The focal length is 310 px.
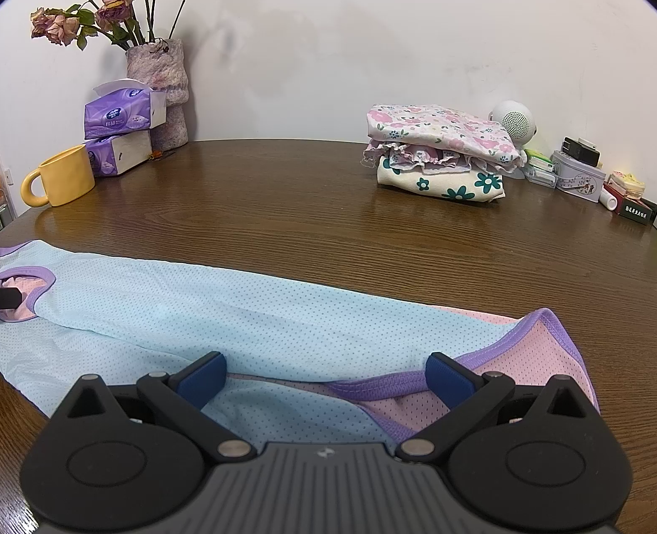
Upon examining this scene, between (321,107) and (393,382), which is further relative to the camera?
(321,107)

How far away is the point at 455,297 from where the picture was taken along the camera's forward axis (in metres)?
0.206

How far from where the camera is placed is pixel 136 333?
0.160 meters

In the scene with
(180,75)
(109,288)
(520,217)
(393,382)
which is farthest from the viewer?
(180,75)

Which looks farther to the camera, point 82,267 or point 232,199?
point 232,199

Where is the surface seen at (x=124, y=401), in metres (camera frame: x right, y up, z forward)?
(-0.058, -0.037, 0.069)

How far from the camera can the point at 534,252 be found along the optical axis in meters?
0.259

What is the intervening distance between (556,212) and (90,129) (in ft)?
2.448

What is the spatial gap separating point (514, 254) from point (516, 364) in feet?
0.450

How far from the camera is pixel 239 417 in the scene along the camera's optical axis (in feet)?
0.423

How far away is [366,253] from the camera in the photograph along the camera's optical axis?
247 millimetres

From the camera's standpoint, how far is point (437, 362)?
12.0cm

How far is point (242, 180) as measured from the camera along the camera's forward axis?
38.4cm

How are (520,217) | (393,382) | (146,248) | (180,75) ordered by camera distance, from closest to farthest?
1. (393,382)
2. (146,248)
3. (520,217)
4. (180,75)

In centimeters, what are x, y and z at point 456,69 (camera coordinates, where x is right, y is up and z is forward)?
(22.8, 35.6, 44.7)

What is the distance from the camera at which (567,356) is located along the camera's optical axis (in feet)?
0.477

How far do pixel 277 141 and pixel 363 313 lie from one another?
0.476 meters

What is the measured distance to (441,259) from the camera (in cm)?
24.4

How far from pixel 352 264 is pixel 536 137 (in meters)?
0.509

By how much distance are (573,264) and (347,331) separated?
0.250m

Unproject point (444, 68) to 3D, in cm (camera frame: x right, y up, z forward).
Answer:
(20.6, 35.6, 45.2)

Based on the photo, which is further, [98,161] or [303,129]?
[303,129]

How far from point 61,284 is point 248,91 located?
52.3cm
